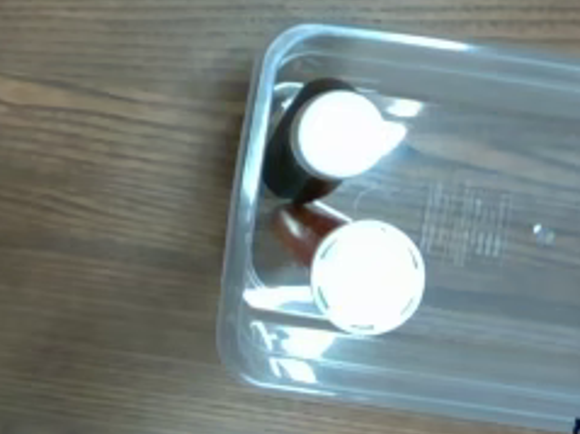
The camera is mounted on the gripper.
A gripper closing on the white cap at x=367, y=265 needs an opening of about three centimetres.
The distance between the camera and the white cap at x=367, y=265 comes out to twenty-four centimetres.
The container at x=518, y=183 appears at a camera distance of thirty-eight centimetres.
